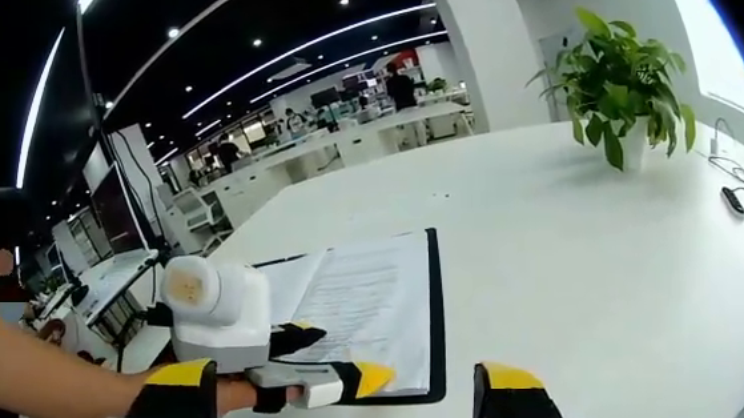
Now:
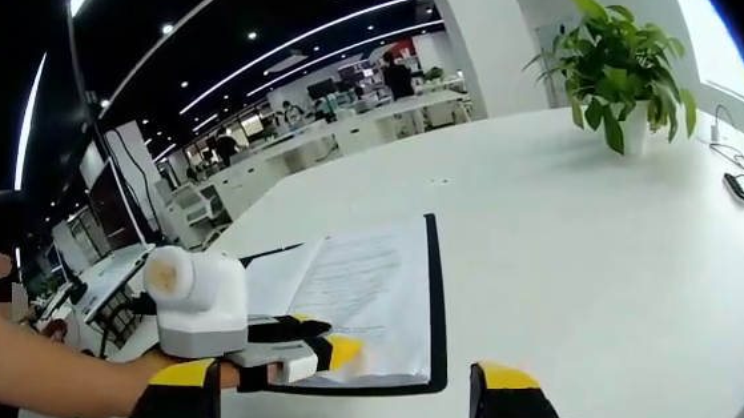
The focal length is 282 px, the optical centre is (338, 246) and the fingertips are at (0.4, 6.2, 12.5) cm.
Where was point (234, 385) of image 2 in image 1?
[251, 405]
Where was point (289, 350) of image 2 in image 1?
[312, 374]
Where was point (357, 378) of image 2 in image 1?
[361, 389]
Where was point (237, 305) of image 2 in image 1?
[261, 320]
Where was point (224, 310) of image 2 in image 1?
[248, 325]
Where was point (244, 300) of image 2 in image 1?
[267, 315]
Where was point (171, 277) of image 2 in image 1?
[195, 289]
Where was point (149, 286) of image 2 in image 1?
[168, 297]
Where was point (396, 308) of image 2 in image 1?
[398, 321]
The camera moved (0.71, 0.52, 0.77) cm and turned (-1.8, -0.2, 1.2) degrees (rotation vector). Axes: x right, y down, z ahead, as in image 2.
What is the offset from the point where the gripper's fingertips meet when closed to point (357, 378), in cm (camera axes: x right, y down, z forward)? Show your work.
In image 1: (361, 389)
Lens distortion: small
Without the rotation = (361, 389) rotated by (1.8, 0.2, -1.2) degrees = (364, 378)
Shift in x = 364 - 357 = 7 px, too small to triangulate
Estimated depth ≈ 23.6 cm
Right of the camera ≈ 1.7 cm
Down from the camera ≈ 12.0 cm
Offset = (right, down, depth) - fingertips = (1.7, 12.0, 23.6) - (0.4, 6.2, 12.5) = (1.3, 5.8, 11.1) cm
Would the fingertips close on that exact spot? no
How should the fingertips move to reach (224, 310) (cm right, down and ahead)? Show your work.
In image 1: (248, 325)
Lens distortion: too large to triangulate
Estimated depth ≈ 17.2 cm
Right of the camera ≈ -7.6 cm
Down from the camera ≈ 4.2 cm
Offset = (right, down, depth) - fingertips = (-7.6, 4.2, 17.2) - (0.4, 6.2, 12.5) = (-8.0, -2.0, 4.7) cm
Would the fingertips close on that exact spot? no
